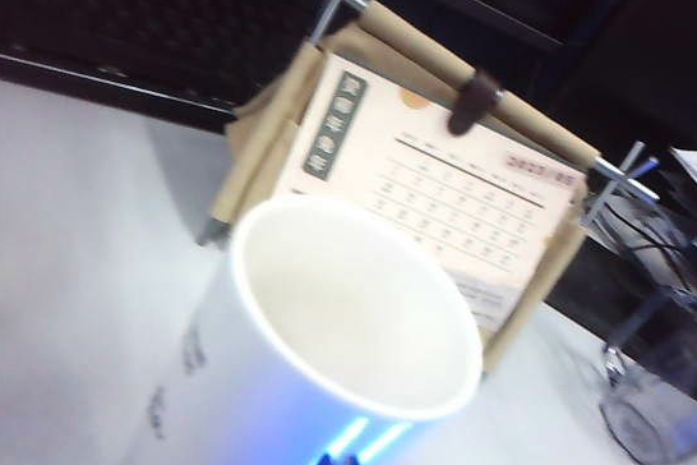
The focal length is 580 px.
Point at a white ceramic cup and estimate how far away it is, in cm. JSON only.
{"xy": [331, 343], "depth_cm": 22.5}
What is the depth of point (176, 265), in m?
0.31
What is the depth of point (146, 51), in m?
0.38
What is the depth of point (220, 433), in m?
0.16
